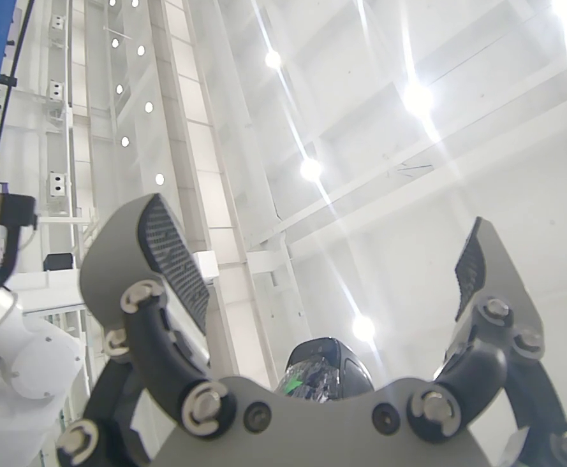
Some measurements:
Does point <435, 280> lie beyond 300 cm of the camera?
yes
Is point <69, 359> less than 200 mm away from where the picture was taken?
no
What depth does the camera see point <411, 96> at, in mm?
3878 mm
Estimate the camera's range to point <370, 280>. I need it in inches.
180.4 in
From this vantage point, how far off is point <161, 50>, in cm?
638.7 cm
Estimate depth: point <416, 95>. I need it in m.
3.845 m
